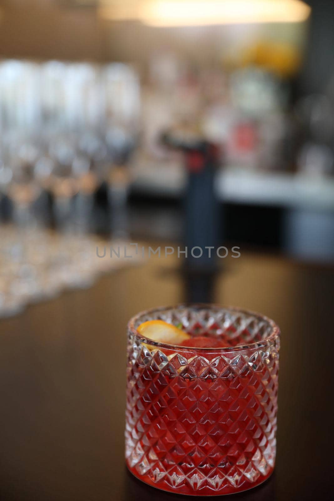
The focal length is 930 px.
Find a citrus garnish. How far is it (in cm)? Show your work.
Position in the image: (162, 332)
Edge pixels: (137, 327), (189, 338)
Apparent size = √((189 - 137)² + (338 - 327)²) = 53 px
Physical size ≈ 3.0 cm
Depth = focal length × physical size / apparent size = 930 × 3.0 / 53 = 52.6 cm
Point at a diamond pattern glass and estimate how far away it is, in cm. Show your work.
Position in the image: (203, 402)
Edge pixels: (190, 494), (217, 306)
Apparent size = √((217 - 190)² + (494 - 306)²) = 190 px
Physical size ≈ 10.1 cm
Depth = focal length × physical size / apparent size = 930 × 10.1 / 190 = 49.4 cm
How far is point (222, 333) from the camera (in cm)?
57.1
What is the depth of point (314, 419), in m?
0.588
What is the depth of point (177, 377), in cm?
48.8
